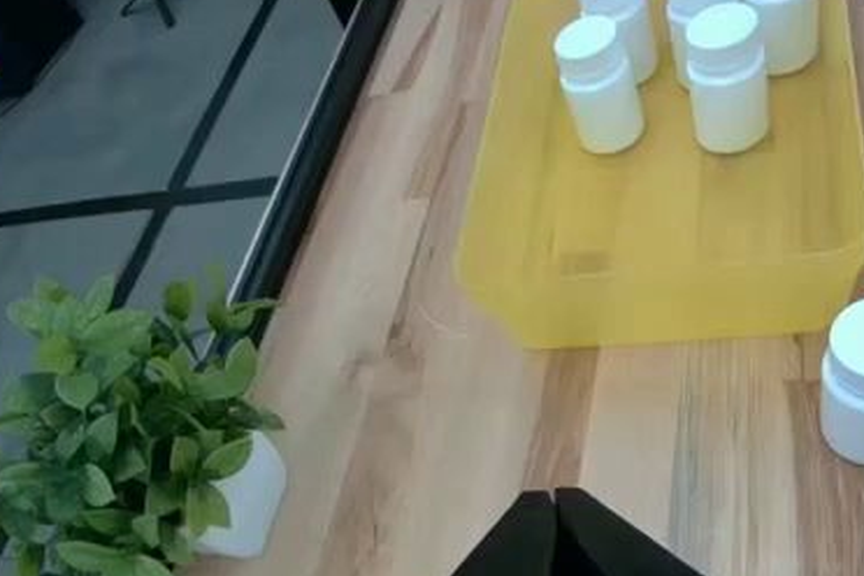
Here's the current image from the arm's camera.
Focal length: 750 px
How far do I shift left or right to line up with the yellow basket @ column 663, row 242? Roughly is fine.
Right: 8 centimetres.
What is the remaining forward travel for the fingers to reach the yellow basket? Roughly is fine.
32 centimetres.
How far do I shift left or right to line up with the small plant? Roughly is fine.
Left: 16 centimetres.
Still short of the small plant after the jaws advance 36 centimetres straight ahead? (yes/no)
No.
